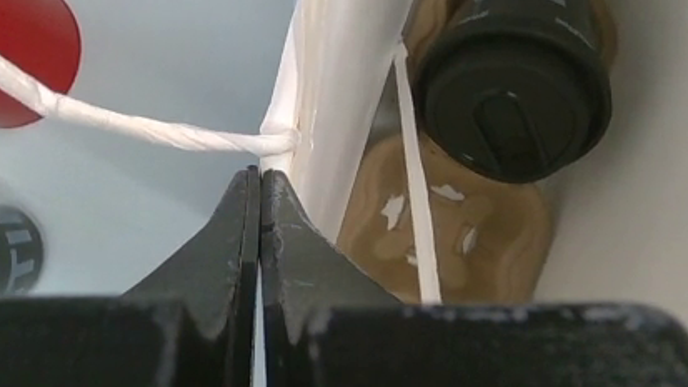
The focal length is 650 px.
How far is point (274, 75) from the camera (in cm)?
42.2
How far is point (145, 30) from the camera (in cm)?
44.0
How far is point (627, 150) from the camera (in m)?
0.293
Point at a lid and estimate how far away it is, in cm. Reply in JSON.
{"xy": [512, 107], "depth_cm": 29.5}
